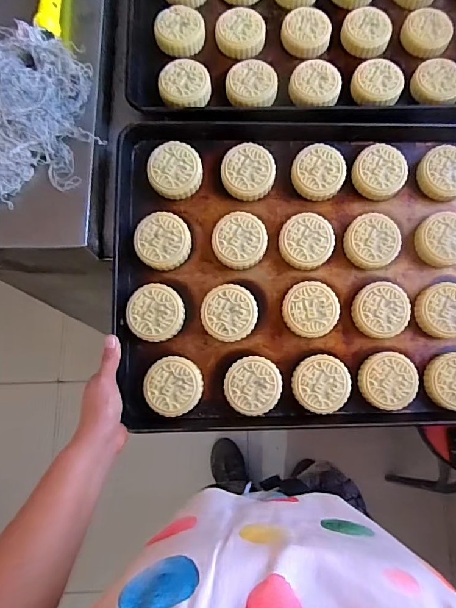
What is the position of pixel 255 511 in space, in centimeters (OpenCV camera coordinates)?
(2.6, 18.3, 36.2)

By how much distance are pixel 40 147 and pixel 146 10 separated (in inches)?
11.74

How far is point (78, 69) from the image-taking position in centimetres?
55.5

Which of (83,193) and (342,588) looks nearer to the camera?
(342,588)

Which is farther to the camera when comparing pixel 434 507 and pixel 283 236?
pixel 434 507

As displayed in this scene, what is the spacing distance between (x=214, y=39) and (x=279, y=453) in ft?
3.627

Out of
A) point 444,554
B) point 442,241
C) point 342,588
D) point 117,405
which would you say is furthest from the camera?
point 444,554

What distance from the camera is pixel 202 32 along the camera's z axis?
1.988ft

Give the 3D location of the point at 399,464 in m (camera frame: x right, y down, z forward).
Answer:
(0.550, 0.509, 1.268)

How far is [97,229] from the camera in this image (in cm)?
55.5

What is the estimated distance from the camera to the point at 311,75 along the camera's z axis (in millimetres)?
568

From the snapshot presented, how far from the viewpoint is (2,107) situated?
1.659 ft

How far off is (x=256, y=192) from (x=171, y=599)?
44.7 centimetres

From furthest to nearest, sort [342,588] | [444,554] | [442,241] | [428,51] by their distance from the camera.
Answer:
[444,554] > [428,51] > [442,241] > [342,588]

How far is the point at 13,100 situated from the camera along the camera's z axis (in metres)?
0.510

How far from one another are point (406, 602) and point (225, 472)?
3.363 ft

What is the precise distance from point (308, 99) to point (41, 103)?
1.130 ft

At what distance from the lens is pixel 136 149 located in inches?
22.77

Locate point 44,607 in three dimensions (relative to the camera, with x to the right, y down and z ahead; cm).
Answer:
(-15.2, 25.6, 36.1)

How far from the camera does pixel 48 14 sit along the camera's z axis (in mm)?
570

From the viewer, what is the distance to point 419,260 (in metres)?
0.547

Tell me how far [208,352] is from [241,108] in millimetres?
343

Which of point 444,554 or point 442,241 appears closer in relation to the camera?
point 442,241
